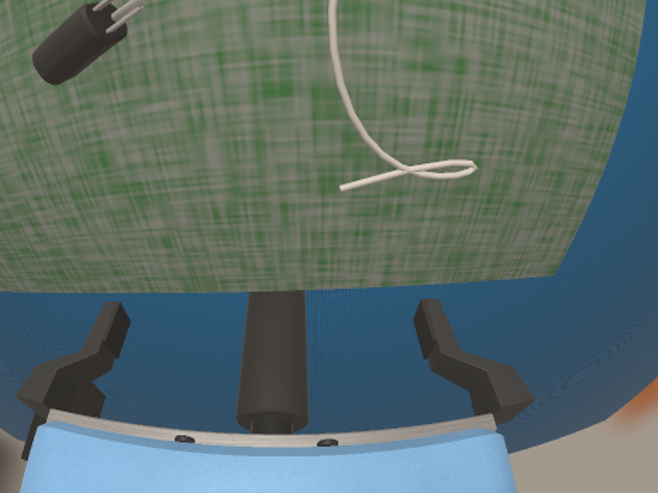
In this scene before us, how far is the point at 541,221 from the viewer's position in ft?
0.74

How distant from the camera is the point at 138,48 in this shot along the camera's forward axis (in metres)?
0.13

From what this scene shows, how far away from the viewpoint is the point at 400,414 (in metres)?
1.95

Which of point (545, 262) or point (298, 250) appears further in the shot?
point (545, 262)

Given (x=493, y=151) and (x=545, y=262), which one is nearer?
(x=493, y=151)

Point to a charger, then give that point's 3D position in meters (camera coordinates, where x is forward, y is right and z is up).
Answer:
(85,37), at (0.097, -0.097, 0.088)

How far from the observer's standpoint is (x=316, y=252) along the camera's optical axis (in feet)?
0.75

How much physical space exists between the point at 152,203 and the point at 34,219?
0.346ft

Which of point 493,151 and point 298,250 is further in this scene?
point 298,250

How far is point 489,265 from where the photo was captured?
25.0cm

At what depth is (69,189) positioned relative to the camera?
0.18 metres

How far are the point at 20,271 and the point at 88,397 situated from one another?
1.86 meters

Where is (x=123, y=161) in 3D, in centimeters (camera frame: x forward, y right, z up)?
(17.0, -11.8, 5.1)

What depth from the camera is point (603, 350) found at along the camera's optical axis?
1.80 meters

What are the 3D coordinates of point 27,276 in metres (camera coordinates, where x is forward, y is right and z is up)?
(0.220, -0.265, -0.025)

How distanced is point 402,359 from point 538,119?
145.4 centimetres

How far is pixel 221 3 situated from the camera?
0.12 meters

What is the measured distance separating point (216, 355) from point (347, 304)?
2.061 feet
